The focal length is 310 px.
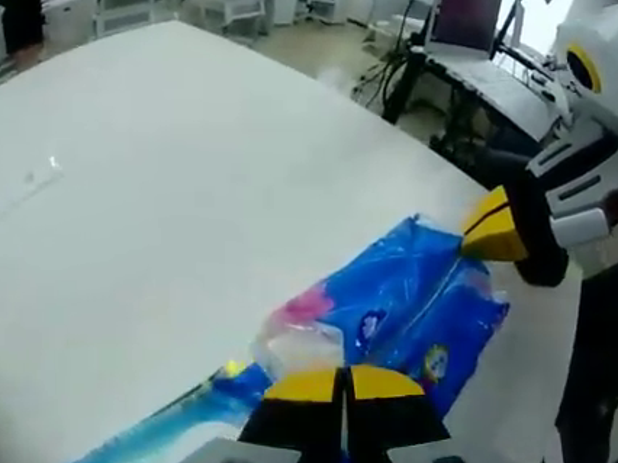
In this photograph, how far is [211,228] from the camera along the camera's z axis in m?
0.265

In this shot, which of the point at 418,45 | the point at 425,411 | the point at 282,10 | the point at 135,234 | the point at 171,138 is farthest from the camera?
the point at 282,10

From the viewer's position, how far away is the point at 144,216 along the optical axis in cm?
26.0

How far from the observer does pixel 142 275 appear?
224 millimetres

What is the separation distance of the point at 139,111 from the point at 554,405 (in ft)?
2.032

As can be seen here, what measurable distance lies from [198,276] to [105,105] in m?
0.355

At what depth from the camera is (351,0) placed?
137.09 inches

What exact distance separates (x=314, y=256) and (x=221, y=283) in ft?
0.273

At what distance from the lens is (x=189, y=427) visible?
0.444 feet

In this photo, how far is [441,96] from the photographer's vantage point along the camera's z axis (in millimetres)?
2127

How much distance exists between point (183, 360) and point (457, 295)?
0.182m

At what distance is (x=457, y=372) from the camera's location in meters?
0.126

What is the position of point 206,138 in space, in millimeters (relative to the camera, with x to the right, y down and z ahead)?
(-127, -112, 347)

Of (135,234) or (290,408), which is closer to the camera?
(290,408)

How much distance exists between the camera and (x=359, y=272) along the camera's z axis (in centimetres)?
13.9

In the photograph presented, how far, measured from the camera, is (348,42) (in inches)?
124.08

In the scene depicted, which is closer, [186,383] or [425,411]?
[425,411]

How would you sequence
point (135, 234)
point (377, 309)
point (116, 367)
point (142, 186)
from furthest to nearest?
1. point (142, 186)
2. point (135, 234)
3. point (116, 367)
4. point (377, 309)

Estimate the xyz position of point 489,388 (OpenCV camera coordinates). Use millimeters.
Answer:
(150, 136, 203)

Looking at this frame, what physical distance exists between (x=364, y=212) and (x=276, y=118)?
193 millimetres

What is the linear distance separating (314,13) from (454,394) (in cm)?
457.1

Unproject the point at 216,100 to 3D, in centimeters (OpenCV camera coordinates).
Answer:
(-14.0, -19.0, 40.8)

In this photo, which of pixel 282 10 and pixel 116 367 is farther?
pixel 282 10
